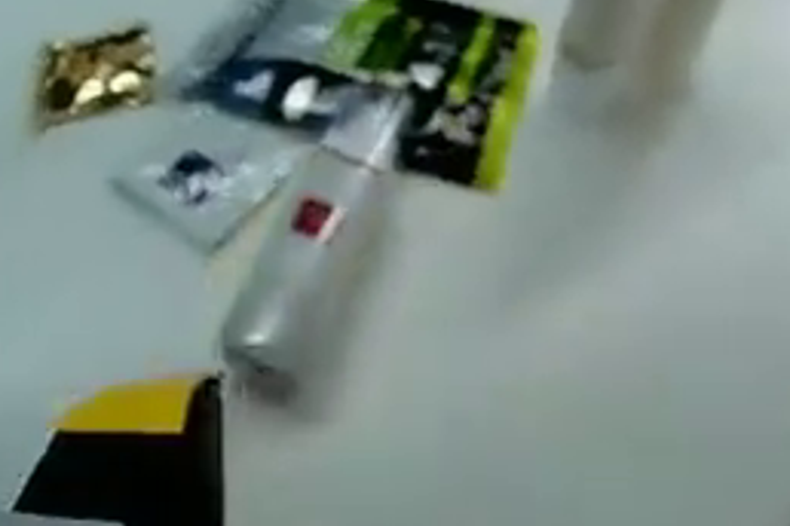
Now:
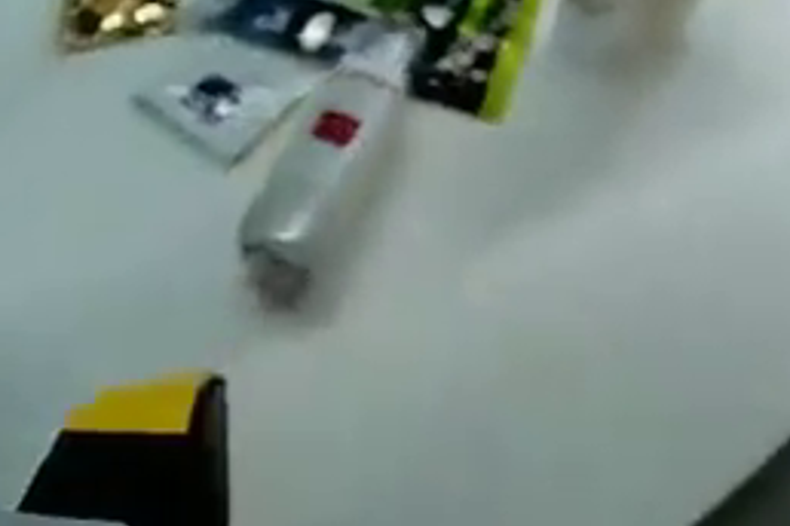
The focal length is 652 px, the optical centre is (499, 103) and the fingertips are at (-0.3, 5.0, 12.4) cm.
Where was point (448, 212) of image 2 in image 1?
[444, 294]
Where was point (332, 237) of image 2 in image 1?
[315, 336]
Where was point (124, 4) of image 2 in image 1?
[100, 72]
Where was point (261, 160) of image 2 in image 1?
[242, 250]
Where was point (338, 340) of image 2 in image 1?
[335, 440]
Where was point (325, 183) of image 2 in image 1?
[302, 281]
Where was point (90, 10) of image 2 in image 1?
[65, 81]
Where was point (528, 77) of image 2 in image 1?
[523, 140]
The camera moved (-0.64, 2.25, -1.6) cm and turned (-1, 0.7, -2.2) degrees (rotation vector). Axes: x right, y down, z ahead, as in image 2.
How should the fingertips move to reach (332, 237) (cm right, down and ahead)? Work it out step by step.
In image 1: (315, 336)
Lens distortion: too large to triangulate
Depth by eye ≈ 20.1 cm
Right of the camera ≈ -5.4 cm
Down from the camera ≈ 4.3 cm
From the fingertips = (right, down, depth) - fingertips = (-5.4, 4.3, 20.1) - (-0.3, 5.0, 12.4) = (-5.1, -0.7, 7.7) cm
Would the fingertips close on that exact spot? no
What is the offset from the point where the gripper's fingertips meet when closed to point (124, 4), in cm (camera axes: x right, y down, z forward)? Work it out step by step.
In image 1: (100, 72)
Lens distortion: too large to triangulate
Depth by eye ≈ 28.4 cm
Right of the camera ≈ -18.8 cm
Down from the camera ≈ -5.0 cm
From the fingertips = (right, down, depth) - fingertips = (-18.8, -5.0, 28.4) - (-0.3, 5.0, 12.4) = (-18.5, -10.0, 16.0) cm
Would the fingertips close on that exact spot? no
